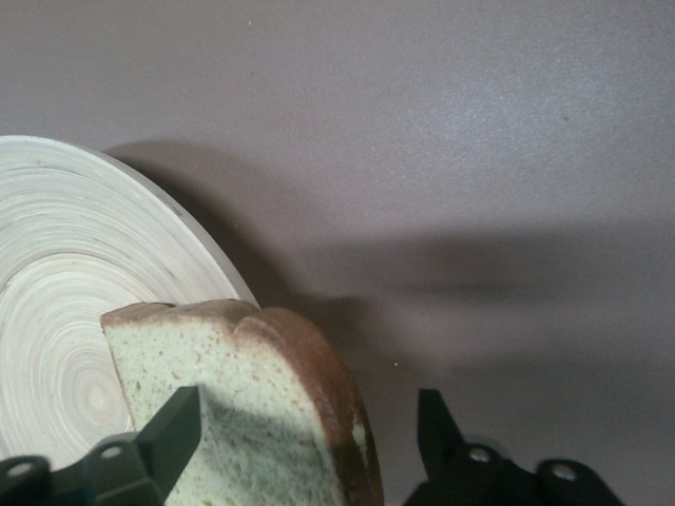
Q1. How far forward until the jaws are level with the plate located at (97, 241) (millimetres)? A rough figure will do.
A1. Close to 57 mm.

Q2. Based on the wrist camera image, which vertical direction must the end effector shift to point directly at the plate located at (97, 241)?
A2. The answer is up.

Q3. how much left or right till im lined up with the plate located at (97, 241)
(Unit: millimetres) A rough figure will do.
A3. Maybe 116 mm left.

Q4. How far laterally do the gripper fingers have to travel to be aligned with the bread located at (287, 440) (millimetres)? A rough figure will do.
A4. 6 mm left, more or less.

